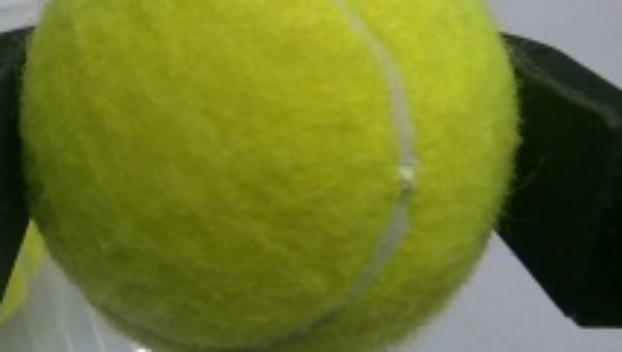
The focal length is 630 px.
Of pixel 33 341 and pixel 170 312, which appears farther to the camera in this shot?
pixel 33 341

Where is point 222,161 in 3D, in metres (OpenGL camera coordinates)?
(-0.010, 0.002, -0.072)

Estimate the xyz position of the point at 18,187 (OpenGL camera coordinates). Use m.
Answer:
(-0.045, -0.002, -0.091)

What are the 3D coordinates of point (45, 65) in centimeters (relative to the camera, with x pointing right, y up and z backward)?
(-3.6, 1.5, -8.1)

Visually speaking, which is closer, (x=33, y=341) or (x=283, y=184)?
(x=283, y=184)

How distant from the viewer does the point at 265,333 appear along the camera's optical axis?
0.081 meters

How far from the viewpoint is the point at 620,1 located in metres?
0.381

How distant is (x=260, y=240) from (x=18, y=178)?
0.042 meters

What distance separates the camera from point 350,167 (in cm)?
7.4

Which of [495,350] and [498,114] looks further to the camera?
[495,350]

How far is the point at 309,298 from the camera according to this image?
3.10 inches

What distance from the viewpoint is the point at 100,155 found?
0.076m

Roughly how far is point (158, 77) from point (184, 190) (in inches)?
0.54

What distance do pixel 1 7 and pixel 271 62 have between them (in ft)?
0.859

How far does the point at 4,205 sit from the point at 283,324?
0.043 m

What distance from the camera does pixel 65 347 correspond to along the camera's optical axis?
0.213 meters

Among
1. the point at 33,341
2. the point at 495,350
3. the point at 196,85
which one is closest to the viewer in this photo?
the point at 196,85

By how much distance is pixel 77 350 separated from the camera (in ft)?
0.700

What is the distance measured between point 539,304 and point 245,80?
0.227 meters

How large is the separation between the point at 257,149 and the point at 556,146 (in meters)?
0.046

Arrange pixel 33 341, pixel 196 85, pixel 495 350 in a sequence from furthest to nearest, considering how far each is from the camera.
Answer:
pixel 495 350
pixel 33 341
pixel 196 85

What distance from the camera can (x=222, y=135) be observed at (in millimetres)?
72

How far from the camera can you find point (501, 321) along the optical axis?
26.0cm
